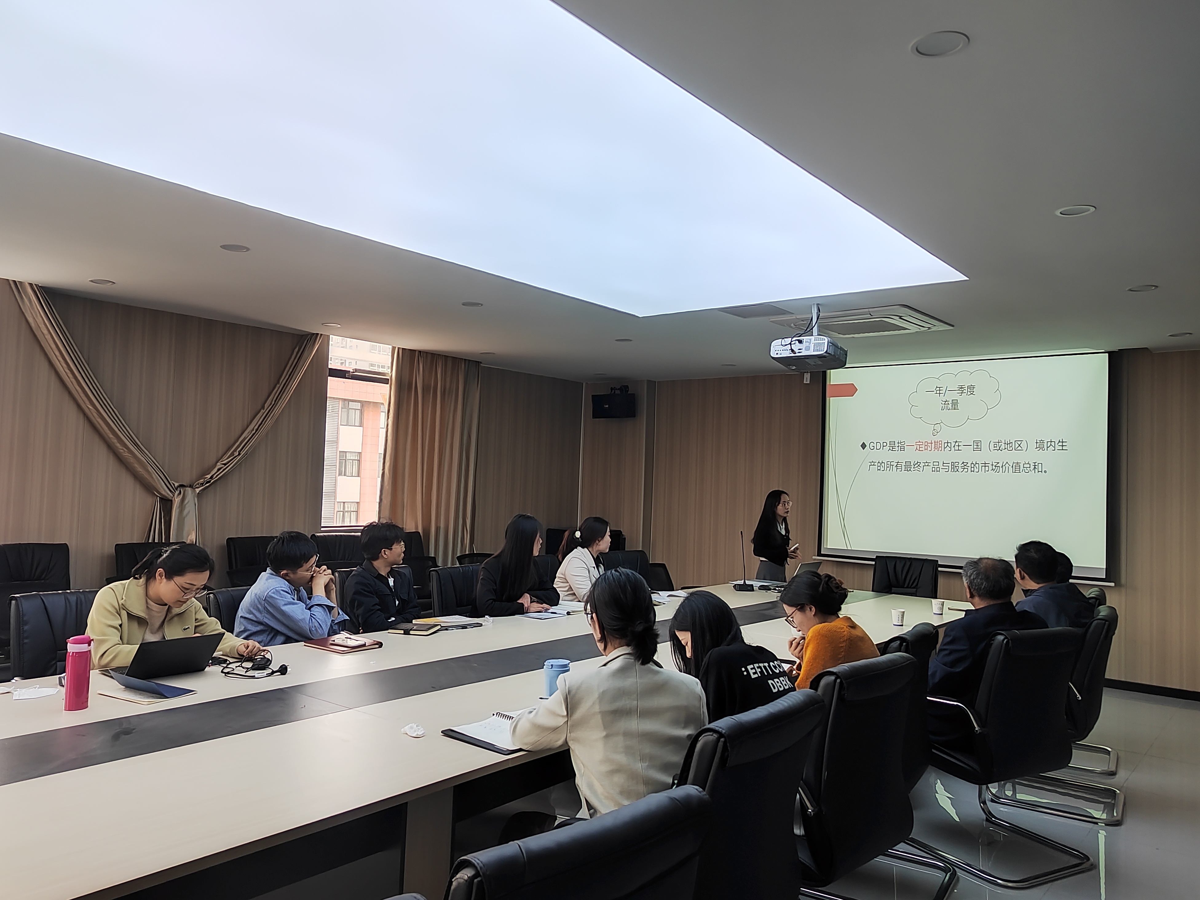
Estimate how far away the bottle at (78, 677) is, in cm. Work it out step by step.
Endpoints: (79, 635), (76, 710)
Real span ≈ 23.2 cm
Span in the image = √((79 - 76)² + (710 - 635)²) = 75 px
Focal length ≈ 870 px
Depth = focal length × real span / span in the image = 870 × 23.2 / 75 = 269.1 cm
